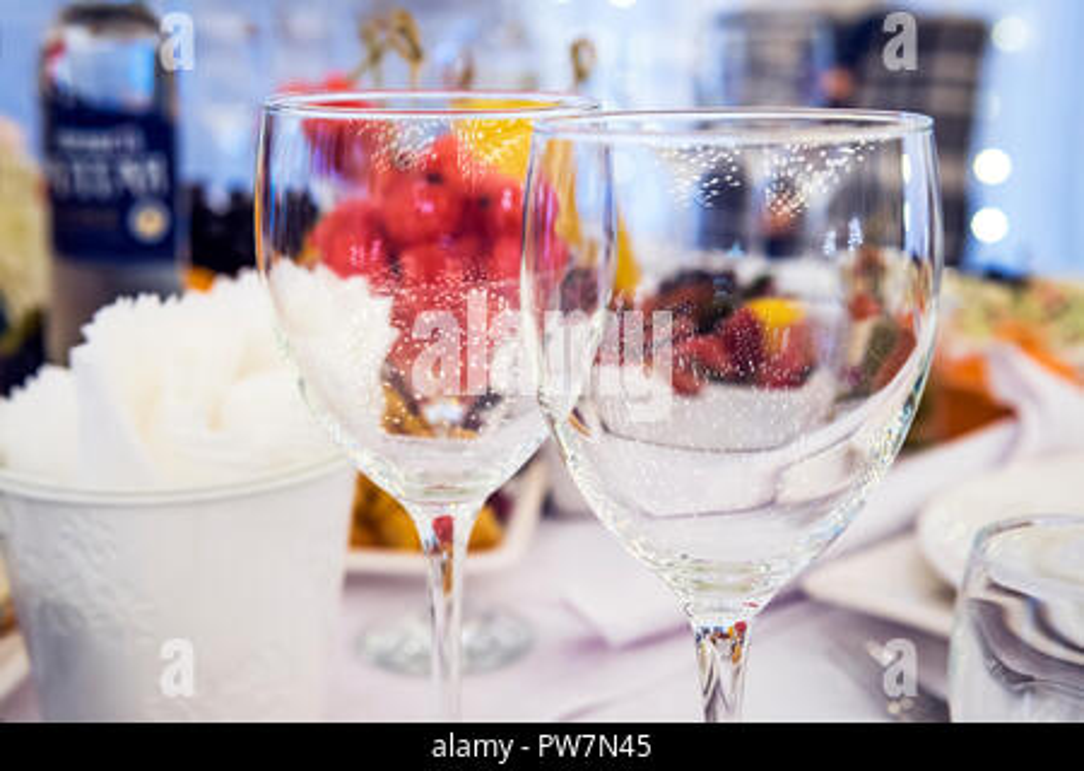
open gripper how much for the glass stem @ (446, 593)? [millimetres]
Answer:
8 mm.
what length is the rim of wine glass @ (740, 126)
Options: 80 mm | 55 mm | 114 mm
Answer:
80 mm
